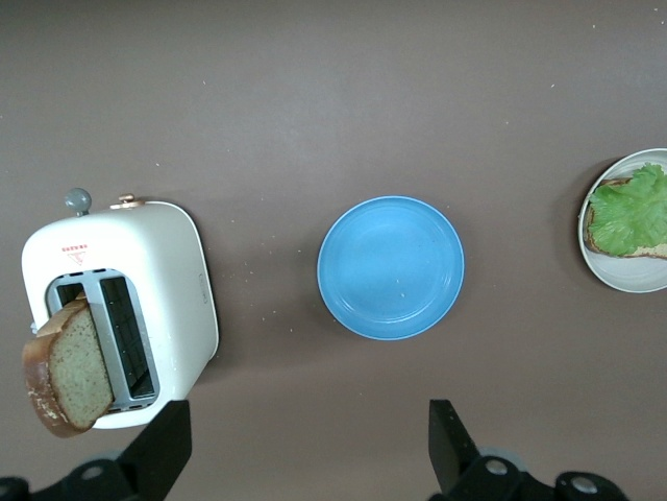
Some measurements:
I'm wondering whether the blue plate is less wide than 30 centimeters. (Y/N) Y.
